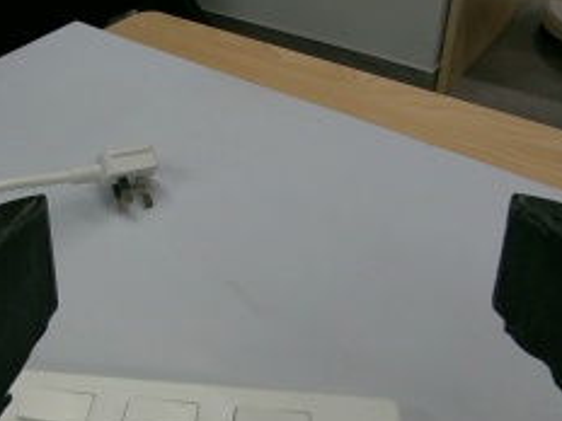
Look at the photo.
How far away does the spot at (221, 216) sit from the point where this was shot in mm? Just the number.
323

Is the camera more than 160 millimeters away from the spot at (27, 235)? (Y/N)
N

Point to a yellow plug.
no yellow plug in view

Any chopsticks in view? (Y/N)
N

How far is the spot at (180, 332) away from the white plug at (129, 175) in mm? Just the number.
108

